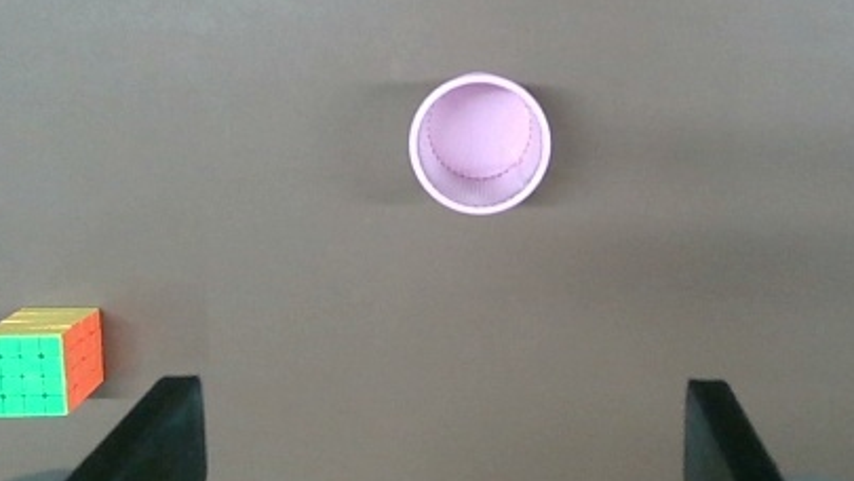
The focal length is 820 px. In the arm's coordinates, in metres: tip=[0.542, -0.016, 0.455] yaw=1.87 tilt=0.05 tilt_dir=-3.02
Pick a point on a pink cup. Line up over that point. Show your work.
Pink cup: at (479, 144)
Spot straight below the gripper: (477, 195)
Error right in the image ≈ 0.000 m
Error up in the image ≈ 0.031 m
Image right, in the arm's axes = (cos(yaw), sin(yaw)) = (cos(1.87), sin(1.87)) = (-0.295, 0.956)
Image up, in the arm's axes = (-sin(yaw), cos(yaw)) = (-0.956, -0.295)
Move = error right · image right + error up · image up = 0.000 · (-0.295, 0.956) + 0.031 · (-0.956, -0.295) = (-0.030, -0.009) m
Goal = tip + move = (0.542, -0.016) + (-0.030, -0.009) = (0.512, -0.025) m
Length of the move = √((-0.030)² + (-0.009)²) = 0.031 m
Lined up before the move (within 0.02 m)? 0.031 ≥ 0.02, so no
